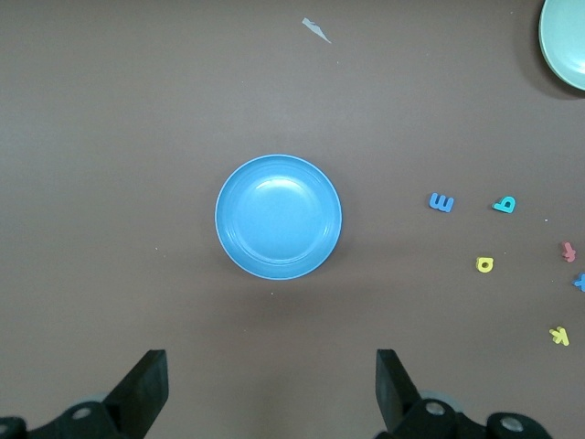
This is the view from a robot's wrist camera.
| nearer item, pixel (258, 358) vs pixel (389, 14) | Pixel (389, 14). |
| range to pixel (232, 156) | 565 millimetres. |
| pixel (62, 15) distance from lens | 537 millimetres. |
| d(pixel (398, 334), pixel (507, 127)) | 379 millimetres. |
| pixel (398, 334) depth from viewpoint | 603 millimetres. |
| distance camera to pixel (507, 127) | 553 millimetres. |
